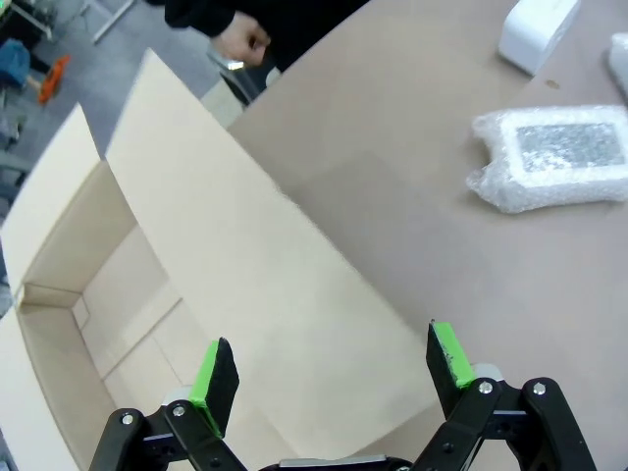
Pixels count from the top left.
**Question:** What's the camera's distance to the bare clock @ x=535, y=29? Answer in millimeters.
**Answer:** Approximately 241mm.

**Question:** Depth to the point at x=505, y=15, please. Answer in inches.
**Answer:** Approximately 12.5in.

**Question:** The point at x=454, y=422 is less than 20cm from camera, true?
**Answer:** Yes.

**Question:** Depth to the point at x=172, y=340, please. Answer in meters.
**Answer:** Approximately 0.373m.

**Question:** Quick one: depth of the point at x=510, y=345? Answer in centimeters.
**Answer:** Approximately 27.1cm.

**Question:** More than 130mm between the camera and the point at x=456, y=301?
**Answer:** Yes.

